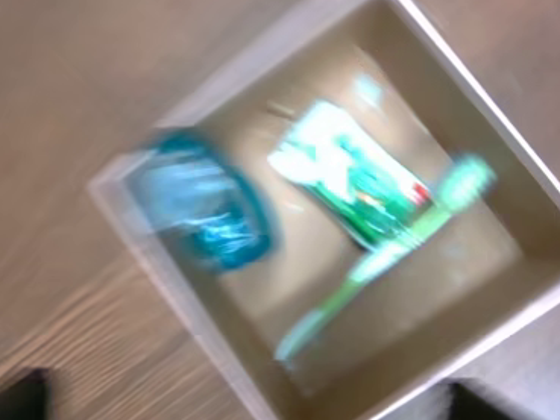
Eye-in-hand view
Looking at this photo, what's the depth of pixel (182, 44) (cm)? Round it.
37 cm.
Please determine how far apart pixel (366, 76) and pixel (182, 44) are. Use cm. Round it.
14 cm.
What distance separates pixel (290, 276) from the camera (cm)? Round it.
35 cm.
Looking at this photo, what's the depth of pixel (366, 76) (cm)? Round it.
35 cm.
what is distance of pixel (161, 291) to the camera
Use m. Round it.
0.36 m.
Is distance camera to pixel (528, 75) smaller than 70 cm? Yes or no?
Yes.
